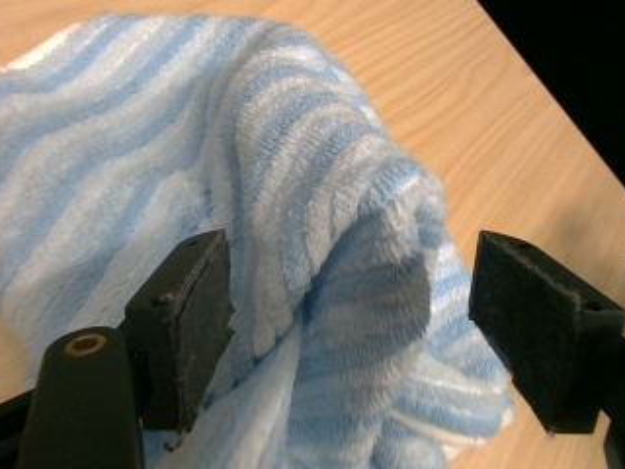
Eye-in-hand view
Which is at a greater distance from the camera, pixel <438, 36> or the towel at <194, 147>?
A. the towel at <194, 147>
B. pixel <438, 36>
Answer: B
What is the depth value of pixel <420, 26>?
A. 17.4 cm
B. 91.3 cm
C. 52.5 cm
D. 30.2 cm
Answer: D
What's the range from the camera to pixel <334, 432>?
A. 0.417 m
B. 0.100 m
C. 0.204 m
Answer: B
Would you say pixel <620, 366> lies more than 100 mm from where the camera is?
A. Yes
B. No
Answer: B
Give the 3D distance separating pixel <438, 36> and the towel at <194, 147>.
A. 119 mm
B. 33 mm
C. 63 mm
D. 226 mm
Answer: D
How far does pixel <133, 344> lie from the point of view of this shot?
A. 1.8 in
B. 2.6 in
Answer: B
